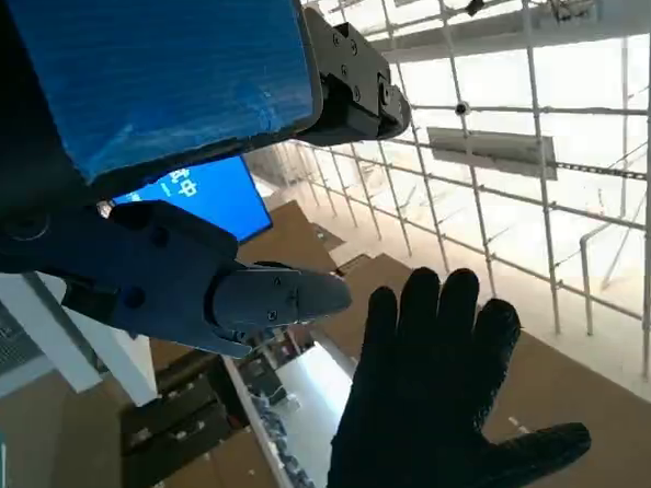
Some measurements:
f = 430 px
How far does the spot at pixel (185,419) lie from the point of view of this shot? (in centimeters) 297.0
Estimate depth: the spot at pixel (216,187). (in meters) 1.102
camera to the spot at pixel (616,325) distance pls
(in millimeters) 2694
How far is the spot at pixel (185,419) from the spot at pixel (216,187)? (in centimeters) 241.7
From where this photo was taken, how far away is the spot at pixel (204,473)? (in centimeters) 254.0
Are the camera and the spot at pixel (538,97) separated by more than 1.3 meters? yes
